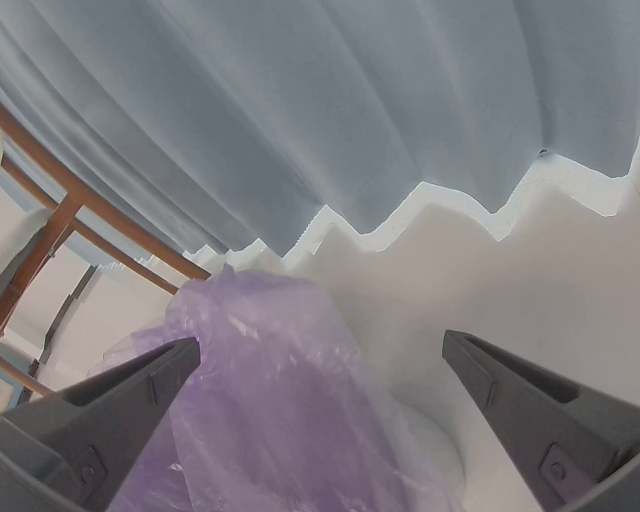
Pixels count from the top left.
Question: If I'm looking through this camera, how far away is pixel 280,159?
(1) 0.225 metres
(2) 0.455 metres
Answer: 2

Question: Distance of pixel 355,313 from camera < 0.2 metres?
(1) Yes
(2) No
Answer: 2

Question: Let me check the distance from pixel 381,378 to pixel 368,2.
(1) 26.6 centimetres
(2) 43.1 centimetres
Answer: 2

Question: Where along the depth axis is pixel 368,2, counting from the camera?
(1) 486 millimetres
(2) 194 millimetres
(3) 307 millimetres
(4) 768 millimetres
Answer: 2

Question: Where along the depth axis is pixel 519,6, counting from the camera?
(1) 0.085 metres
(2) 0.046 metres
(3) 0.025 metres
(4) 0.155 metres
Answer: 4

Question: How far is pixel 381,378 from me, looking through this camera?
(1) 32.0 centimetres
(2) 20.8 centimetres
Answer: 1

